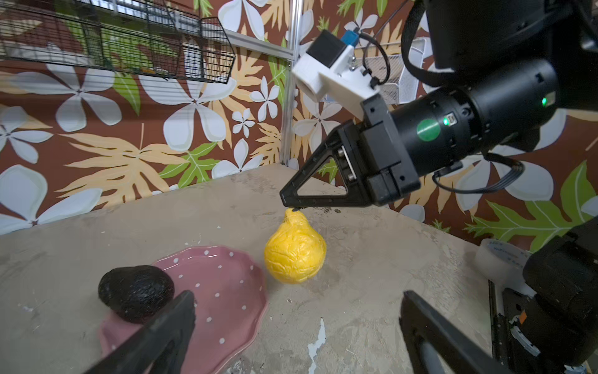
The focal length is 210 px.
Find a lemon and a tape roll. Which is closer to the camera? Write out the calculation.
Lemon: at (295, 251), depth ≈ 17.6 cm
Tape roll: at (503, 259), depth ≈ 39.1 cm
Comparison: 17.6 < 39.1
Closer: lemon
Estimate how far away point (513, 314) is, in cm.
33.0
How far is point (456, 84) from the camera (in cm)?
15.3
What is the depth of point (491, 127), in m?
0.14
